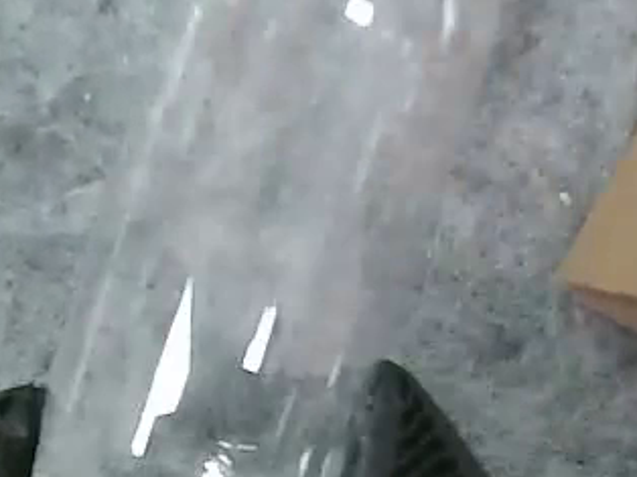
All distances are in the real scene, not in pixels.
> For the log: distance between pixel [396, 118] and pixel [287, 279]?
Best guess: 2.9 cm.
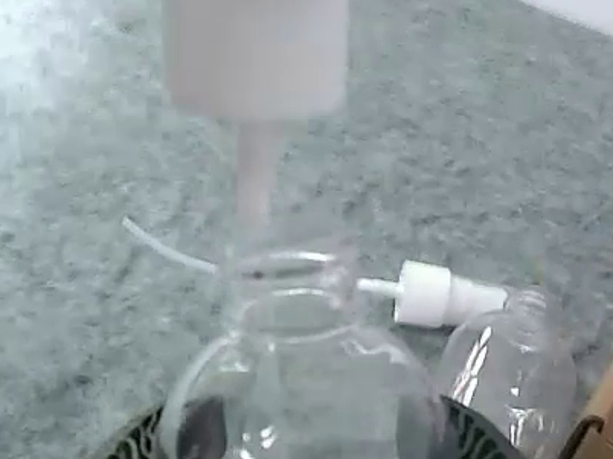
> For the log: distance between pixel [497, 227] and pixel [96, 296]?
Best guess: 16.2 cm.
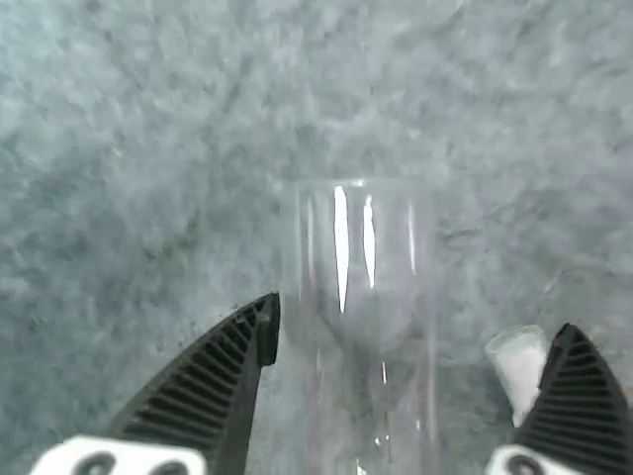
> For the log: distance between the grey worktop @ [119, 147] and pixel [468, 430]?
Best guess: 14.3 cm.
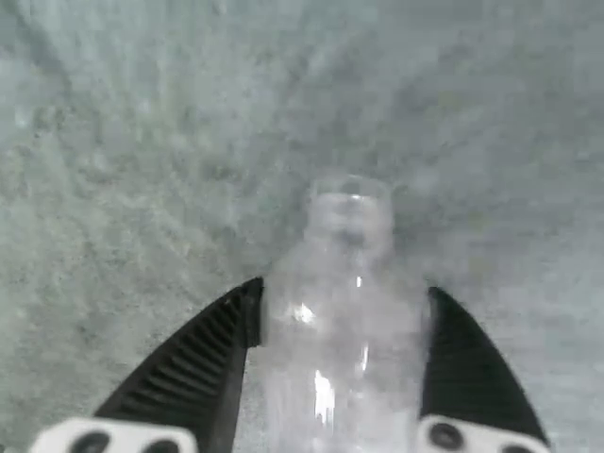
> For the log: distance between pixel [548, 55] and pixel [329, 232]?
Best guess: 6.8 cm.
